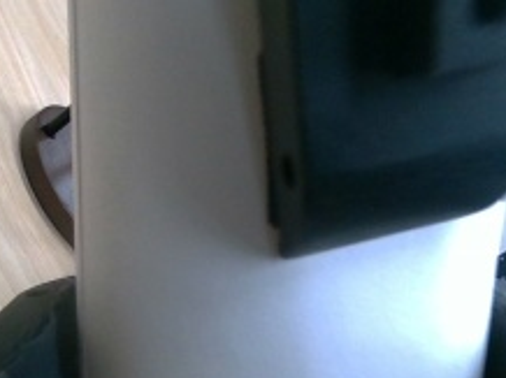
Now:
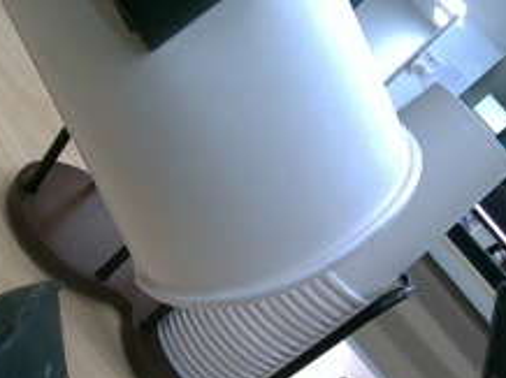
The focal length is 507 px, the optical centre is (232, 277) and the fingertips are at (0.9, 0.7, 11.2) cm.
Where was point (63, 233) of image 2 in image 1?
[70, 185]
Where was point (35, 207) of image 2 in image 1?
[51, 151]
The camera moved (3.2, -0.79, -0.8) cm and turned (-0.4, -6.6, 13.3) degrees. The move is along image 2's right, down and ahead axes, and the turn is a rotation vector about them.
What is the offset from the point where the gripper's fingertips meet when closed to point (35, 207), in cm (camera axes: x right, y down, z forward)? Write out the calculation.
Same point in image 1: (51, 151)
Lens distortion: small
Corrected for the turn = (51, 151) rotated by (0.4, 6.6, -13.3) degrees = (90, 189)
Parallax in x = 90 - 35 = 55 px
Pixels from centre = 90 - 232 = -142 px
Depth = (focal length * move right - pixels from centre * move ahead) / parallax = (507 * 3.2 - (-142) * (-0.8)) / 55 = (1622.4 - 113.6) / 55 = 1508.8 / 55 = 27.4 cm
Right of the camera = (x - centre x) * depth / focal length = (35 - 232) * 27.4 / 507 = -10.6 cm
Down from the camera = (y - centre y) * depth / focal length = (207 - 277) * 27.4 / 507 = -3.8 cm
From the fingertips = (right, down, depth) - fingertips = (-10.6, -3.8, 27.4) - (0.9, 0.7, 11.2) = (-11.5, -4.5, 16.2) cm
Is that point where the fingertips would close? no
